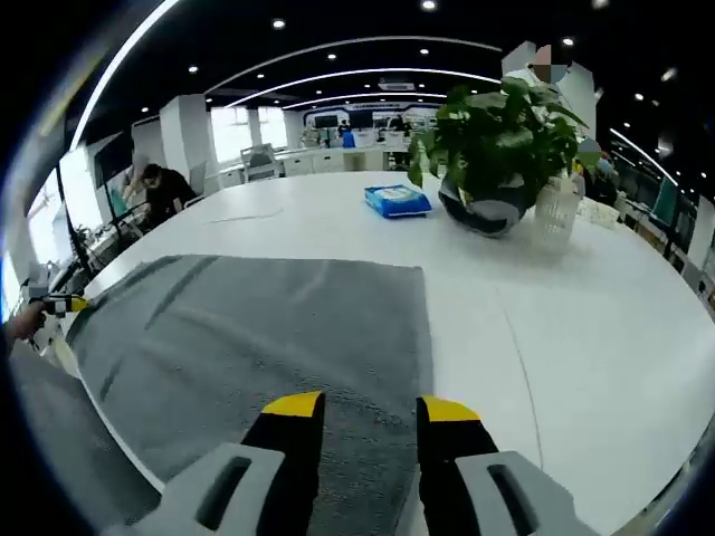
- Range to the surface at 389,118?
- The depth is 505.0 cm.
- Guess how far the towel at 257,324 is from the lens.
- That's 23.6 cm.
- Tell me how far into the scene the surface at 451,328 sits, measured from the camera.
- About 22.0 cm.
